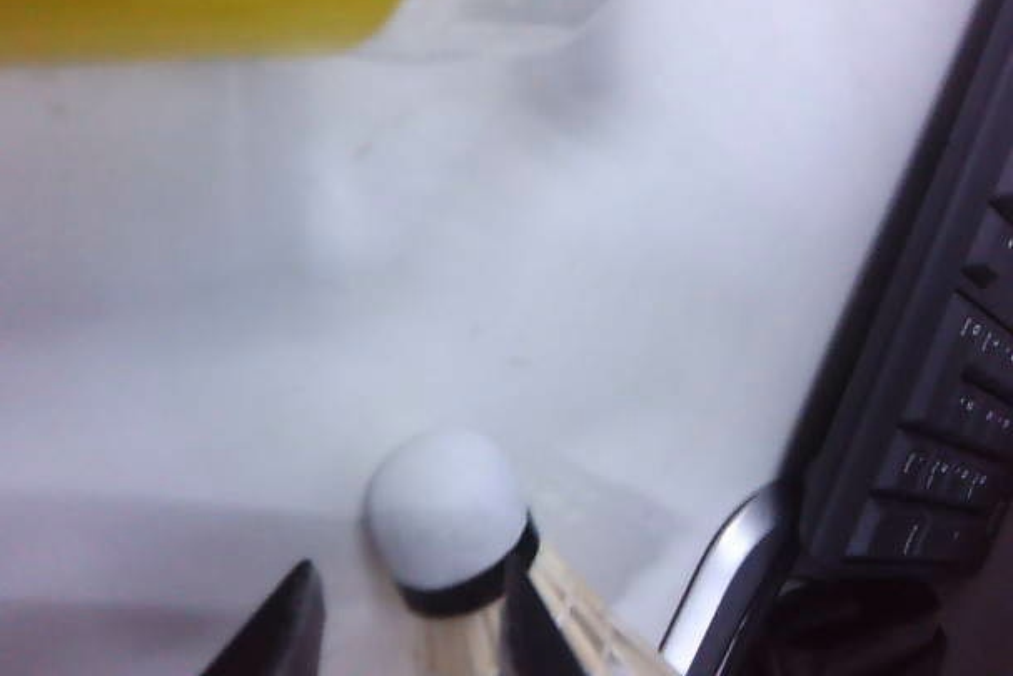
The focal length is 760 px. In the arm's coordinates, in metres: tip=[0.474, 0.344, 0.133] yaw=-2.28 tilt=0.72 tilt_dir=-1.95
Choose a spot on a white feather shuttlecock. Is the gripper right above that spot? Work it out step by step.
White feather shuttlecock: pixel (448, 508)
Going straight down, the gripper lands at: (285, 435)
Gap right in the image ~ 0.025 m
Gap up in the image ~ -0.020 m
Image right, in the arm's axes = (cos(yaw), sin(yaw)) = (cos(-2.28), sin(-2.28)) = (-0.651, -0.759)
Image up, in the arm's axes = (-sin(yaw), cos(yaw)) = (0.759, -0.651)
Move = gap right * image right + gap up * image up = 0.025 * (-0.651, -0.759) + (-0.020) * (0.759, -0.651) = (-0.031, -0.006) m
Target = tip + move = (0.474, 0.344) + (-0.031, -0.006) = (0.443, 0.338) m
Distance to move = sqrt((-0.031)**2 + (-0.006)**2) = 0.032 m
Lined up (within 0.02 m)? 0.032 >= 0.02, so no
